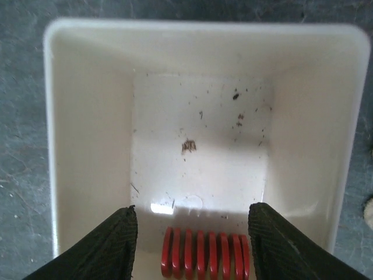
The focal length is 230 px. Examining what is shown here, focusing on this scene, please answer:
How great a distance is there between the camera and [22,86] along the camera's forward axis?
0.163m

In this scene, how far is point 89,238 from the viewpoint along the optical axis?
6.7 cm

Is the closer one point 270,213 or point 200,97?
point 270,213

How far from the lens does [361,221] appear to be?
15.0cm

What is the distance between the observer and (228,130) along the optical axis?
0.486 ft

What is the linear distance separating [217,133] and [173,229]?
7.5 cm

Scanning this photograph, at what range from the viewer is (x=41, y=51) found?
15.7 cm

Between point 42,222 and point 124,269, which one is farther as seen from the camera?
point 42,222

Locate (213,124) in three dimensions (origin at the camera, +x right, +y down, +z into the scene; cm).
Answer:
(2.0, -1.1, 14.8)

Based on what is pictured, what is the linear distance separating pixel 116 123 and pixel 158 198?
0.198ft

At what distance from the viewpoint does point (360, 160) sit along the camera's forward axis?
145 mm

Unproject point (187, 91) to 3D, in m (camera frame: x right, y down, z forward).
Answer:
(0.003, -0.032, 0.146)

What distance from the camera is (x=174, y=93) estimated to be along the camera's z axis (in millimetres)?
148

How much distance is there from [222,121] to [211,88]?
2.3 cm

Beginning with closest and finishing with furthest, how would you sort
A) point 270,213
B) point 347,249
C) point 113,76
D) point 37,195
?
point 270,213
point 113,76
point 347,249
point 37,195

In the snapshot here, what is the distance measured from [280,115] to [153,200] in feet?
0.332

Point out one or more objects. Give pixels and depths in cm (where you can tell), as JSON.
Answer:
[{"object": "large red spring", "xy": [204, 254], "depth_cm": 14.4}, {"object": "white bin", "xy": [88, 146]}]

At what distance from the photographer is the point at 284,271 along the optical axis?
0.064m
